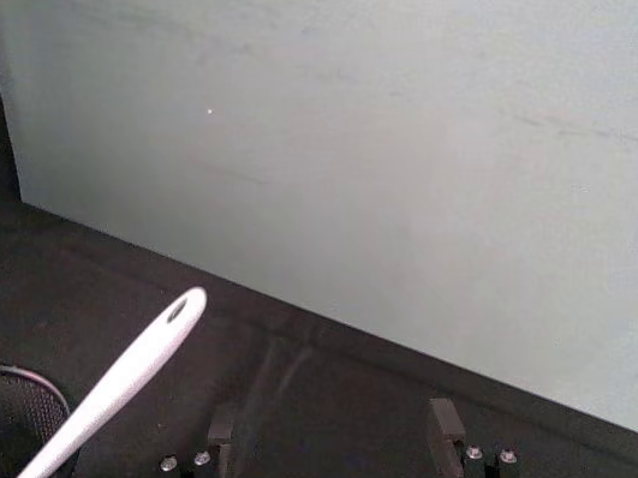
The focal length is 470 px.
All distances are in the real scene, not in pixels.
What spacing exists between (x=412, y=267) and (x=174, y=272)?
0.402 metres

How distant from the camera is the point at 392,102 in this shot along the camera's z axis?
614mm

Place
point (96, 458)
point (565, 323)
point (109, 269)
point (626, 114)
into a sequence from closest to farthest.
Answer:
point (96, 458), point (109, 269), point (626, 114), point (565, 323)

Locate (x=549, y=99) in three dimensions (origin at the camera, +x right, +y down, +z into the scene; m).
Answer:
(0.267, -0.162, 0.556)

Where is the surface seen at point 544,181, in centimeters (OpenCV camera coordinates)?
(28.2, -7.2, 60.1)

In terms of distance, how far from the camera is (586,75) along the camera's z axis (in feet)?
1.750

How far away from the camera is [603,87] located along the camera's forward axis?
1.752ft

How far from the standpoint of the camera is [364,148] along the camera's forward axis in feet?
2.148

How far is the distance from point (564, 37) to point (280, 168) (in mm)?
392

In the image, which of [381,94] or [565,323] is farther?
[565,323]

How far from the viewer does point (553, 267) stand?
2.137 ft

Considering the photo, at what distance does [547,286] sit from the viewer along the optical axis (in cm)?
66.8

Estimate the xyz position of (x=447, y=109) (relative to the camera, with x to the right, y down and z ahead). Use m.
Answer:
(0.160, -0.161, 0.597)

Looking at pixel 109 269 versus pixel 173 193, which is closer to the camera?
pixel 109 269

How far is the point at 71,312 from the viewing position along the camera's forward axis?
14.54 inches

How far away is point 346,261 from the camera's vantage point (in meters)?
0.753

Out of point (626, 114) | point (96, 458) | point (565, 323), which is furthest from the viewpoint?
point (565, 323)

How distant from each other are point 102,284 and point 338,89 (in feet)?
1.285

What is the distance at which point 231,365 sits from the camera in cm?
35.7

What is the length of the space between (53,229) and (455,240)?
1.663ft

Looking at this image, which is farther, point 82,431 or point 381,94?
point 381,94

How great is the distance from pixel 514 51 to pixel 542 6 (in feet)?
0.163

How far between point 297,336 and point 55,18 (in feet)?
2.164
